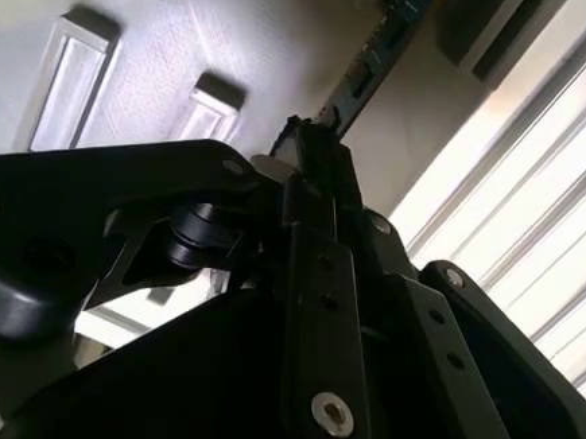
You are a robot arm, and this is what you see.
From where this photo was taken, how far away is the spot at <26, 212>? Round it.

about 7cm

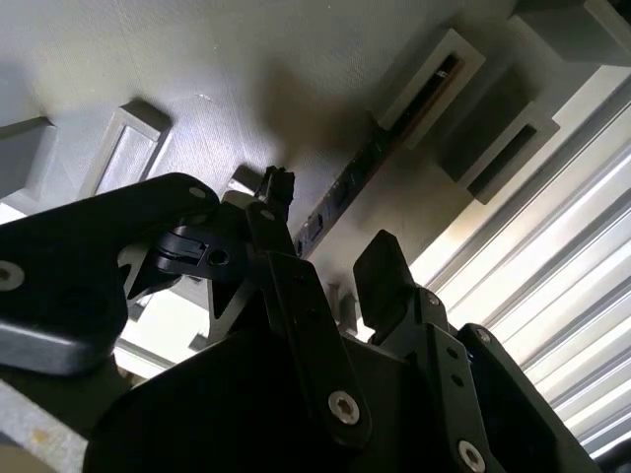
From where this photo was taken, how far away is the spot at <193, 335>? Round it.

about 21cm

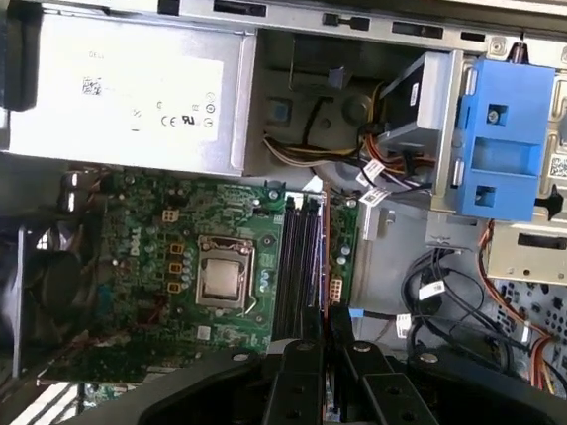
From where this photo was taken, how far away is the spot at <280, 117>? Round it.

about 36cm

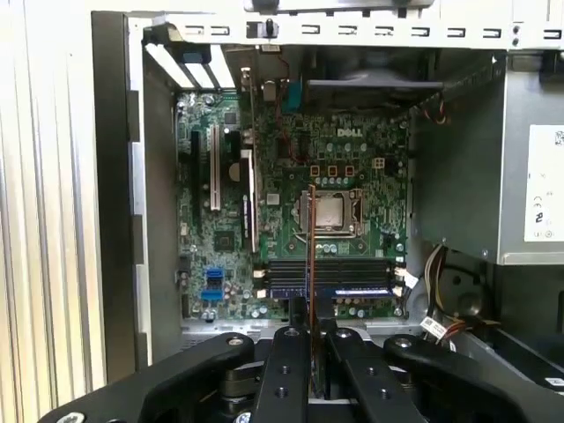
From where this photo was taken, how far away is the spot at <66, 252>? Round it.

about 39cm

